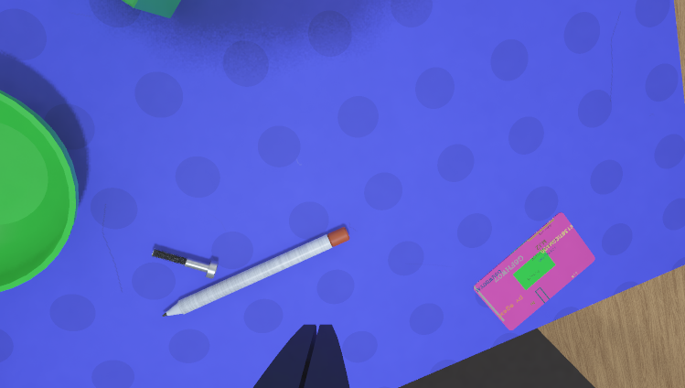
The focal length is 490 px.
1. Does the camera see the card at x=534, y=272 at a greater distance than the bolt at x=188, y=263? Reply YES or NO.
YES
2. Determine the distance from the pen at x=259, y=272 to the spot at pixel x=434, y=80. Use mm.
167 mm
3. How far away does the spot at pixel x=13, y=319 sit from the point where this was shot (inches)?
12.2 in
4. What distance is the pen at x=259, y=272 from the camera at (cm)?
31.8 cm
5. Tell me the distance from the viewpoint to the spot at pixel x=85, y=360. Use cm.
32.6 cm
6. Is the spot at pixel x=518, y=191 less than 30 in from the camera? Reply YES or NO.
YES
